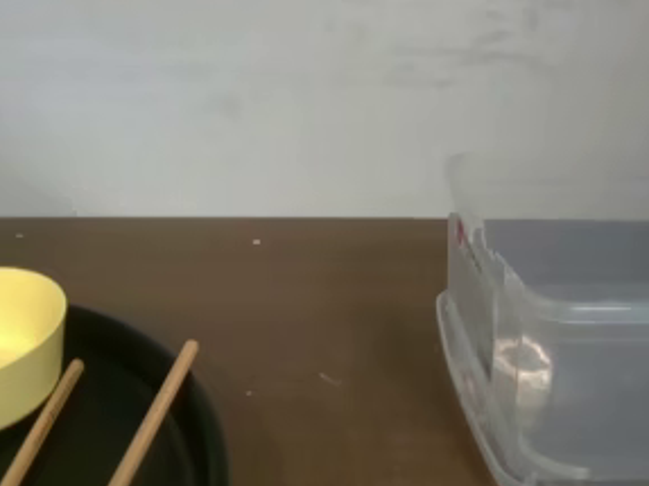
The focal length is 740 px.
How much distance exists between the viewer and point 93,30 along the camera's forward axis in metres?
0.567

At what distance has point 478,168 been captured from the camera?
1.444 ft

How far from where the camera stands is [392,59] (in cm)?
57.5

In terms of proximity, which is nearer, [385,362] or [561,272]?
[385,362]

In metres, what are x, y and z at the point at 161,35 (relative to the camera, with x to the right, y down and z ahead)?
(-0.126, -0.160, 0.568)

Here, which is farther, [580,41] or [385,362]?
[580,41]

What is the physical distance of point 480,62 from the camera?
1.886ft

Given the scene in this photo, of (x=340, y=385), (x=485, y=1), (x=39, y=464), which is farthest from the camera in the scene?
(x=485, y=1)

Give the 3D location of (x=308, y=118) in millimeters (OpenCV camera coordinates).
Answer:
(-14, -98, 596)

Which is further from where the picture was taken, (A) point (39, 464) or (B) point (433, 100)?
(B) point (433, 100)

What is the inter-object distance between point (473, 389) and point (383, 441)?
53 mm

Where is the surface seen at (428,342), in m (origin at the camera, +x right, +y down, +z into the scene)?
(0.063, 0.062, 0.458)

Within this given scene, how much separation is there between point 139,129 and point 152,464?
1.088ft

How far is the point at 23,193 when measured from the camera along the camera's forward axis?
627mm

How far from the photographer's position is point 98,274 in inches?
21.17

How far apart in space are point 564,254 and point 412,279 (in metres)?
0.105

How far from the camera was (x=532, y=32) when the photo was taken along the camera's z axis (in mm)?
565

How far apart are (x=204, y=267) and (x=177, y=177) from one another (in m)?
0.109

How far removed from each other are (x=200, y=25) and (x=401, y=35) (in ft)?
0.499

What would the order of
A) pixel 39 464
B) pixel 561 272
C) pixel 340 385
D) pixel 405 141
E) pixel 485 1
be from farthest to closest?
1. pixel 405 141
2. pixel 485 1
3. pixel 561 272
4. pixel 340 385
5. pixel 39 464

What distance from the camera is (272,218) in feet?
2.073

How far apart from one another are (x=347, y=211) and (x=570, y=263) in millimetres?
204

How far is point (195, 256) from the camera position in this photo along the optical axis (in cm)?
56.7
